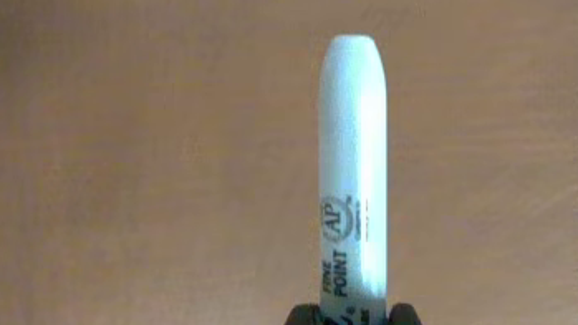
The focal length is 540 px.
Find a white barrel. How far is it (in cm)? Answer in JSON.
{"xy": [351, 73], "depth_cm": 8.6}
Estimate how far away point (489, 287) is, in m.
0.250
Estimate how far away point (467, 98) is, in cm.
25.7
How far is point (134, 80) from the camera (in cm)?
27.2
